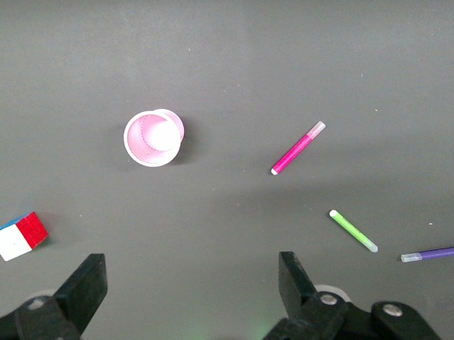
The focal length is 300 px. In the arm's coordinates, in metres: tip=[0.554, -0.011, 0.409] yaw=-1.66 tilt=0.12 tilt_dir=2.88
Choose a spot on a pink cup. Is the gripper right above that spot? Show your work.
Pink cup: at (152, 139)
Going straight down, the gripper lands at: (211, 148)
Error right in the picture ≈ -0.109 m
Error up in the picture ≈ 0.021 m
Picture right, in the arm's axes = (cos(yaw), sin(yaw)) = (cos(-1.66), sin(-1.66)) = (-0.089, -0.996)
Picture up, in the arm's axes = (-sin(yaw), cos(yaw)) = (0.996, -0.089)
Move = error right × picture right + error up × picture up = -0.109 × (-0.089, -0.996) + 0.021 × (0.996, -0.089) = (0.031, 0.107) m
New position = tip + move = (0.554, -0.011) + (0.031, 0.107) = (0.585, 0.096) m
Length of the move = √(0.031² + 0.107²) = 0.111 m
Lined up (within 0.02 m)? 0.111 ≥ 0.02, so no
